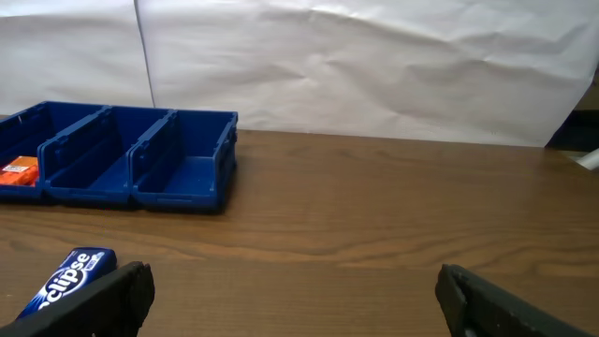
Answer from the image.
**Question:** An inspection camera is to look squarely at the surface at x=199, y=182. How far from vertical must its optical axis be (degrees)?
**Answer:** 1 deg

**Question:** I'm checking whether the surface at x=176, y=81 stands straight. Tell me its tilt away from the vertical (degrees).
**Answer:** 0 deg

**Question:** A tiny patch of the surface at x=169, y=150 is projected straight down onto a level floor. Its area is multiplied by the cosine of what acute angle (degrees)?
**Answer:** 88 deg

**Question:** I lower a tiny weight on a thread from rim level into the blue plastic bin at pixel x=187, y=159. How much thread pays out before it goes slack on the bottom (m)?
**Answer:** 0.080m

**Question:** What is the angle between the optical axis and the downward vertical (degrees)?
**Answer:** 60 deg

